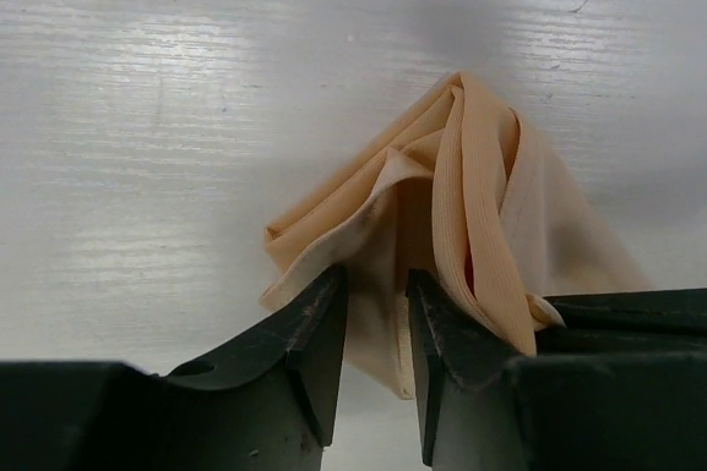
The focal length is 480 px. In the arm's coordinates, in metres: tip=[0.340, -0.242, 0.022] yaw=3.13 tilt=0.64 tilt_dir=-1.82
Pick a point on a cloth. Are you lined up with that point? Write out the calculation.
Cloth: pixel (461, 193)
Spot straight below the gripper: (376, 277)
Gap right in the picture ≈ 0.018 m
Gap up in the picture ≈ 0.032 m
Picture right, in the arm's axes = (cos(yaw), sin(yaw)) = (cos(3.13), sin(3.13)) = (-1.000, 0.012)
Picture up, in the arm's axes = (-sin(yaw), cos(yaw)) = (-0.012, -1.000)
Move = gap right × picture right + gap up × picture up = 0.018 × (-1.000, 0.012) + 0.032 × (-0.012, -1.000) = (-0.018, -0.032) m
Goal = tip + move = (0.340, -0.242) + (-0.018, -0.032) = (0.322, -0.274) m
Length of the move = √((-0.018)² + (-0.032)²) = 0.037 m
Lined up (within 0.02 m)? 0.037 ≥ 0.02, so no
